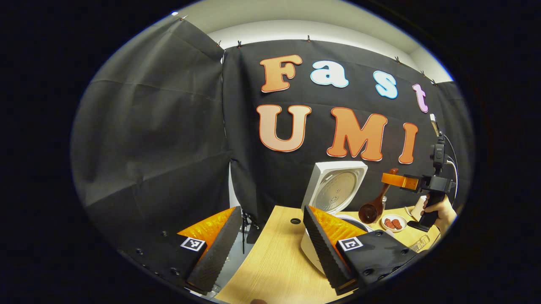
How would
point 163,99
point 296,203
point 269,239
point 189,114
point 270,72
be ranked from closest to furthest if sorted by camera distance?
point 163,99, point 269,239, point 189,114, point 270,72, point 296,203

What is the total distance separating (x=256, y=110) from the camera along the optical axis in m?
0.810

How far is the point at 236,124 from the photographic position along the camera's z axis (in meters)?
0.868

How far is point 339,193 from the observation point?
0.417 m

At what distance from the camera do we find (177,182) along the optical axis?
0.476 meters

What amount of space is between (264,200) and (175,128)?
0.841m

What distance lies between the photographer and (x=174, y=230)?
15.92 inches

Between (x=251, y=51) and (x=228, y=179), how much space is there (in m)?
1.092

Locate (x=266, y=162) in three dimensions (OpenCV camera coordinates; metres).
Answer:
(-0.028, 0.072, 0.881)

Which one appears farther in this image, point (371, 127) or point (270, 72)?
point (270, 72)

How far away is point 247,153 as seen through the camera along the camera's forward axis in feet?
3.034

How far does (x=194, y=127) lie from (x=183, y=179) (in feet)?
0.968

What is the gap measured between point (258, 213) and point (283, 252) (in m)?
0.697

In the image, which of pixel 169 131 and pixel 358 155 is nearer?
pixel 169 131

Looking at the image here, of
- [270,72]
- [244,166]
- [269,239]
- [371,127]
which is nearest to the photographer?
[269,239]

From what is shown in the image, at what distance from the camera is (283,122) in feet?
2.511

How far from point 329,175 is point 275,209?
1.808ft

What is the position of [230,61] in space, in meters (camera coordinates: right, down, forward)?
(-0.306, -0.798, 0.766)

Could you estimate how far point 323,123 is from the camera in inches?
27.00

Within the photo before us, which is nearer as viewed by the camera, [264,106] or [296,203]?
[264,106]

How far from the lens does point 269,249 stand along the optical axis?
1.359 feet

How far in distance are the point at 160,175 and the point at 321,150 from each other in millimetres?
796

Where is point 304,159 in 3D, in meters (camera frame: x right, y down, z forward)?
(0.197, 0.041, 0.771)
